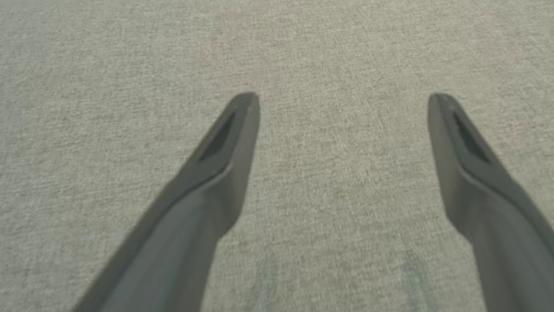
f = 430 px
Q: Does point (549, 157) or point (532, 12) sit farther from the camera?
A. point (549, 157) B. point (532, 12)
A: B. point (532, 12)
